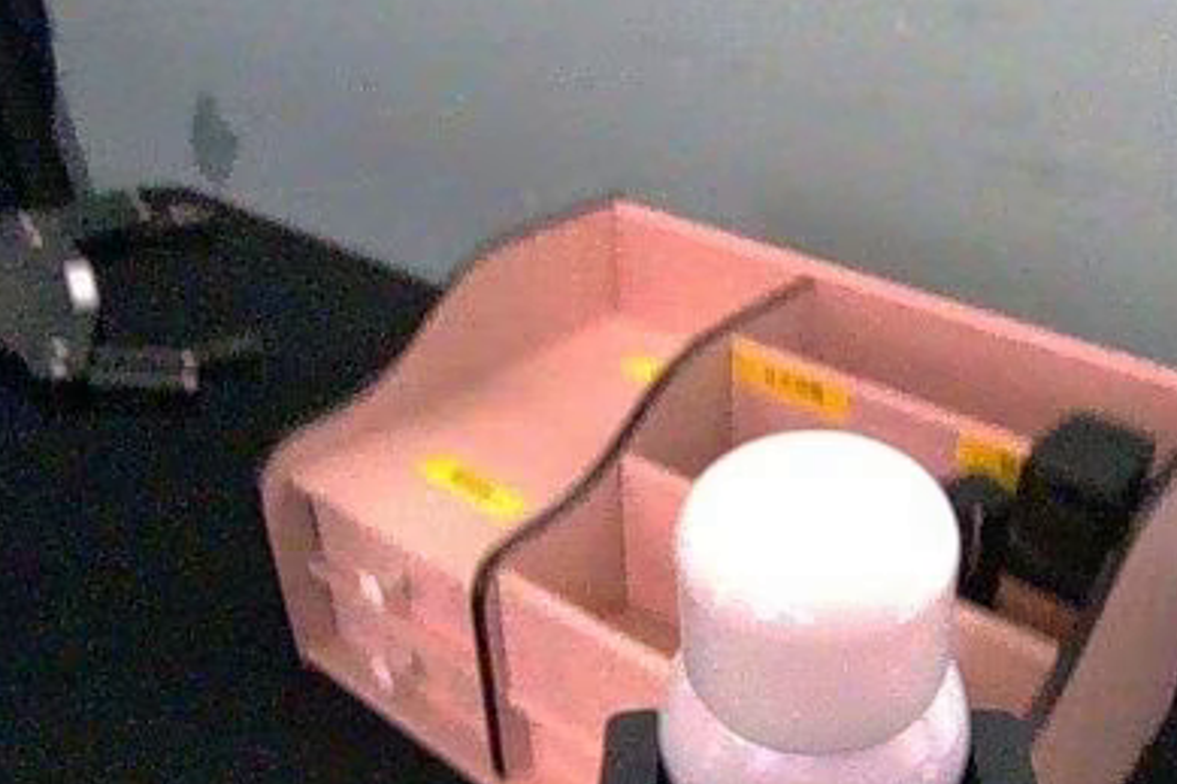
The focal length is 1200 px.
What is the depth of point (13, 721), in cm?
42.8
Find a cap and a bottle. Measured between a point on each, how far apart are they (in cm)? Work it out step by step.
Cap: at (815, 534), depth ≈ 13.2 cm
Bottle: at (815, 706), depth ≈ 13.3 cm
Difference across the image ≈ 2.0 cm
Depth difference = 13.3 − 13.2 = 0.1 cm
Distance = √(difference across the image² + depth difference²) = √(2.0² + 0.1²) = 2.0 cm
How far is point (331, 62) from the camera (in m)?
0.759
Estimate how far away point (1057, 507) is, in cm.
32.2
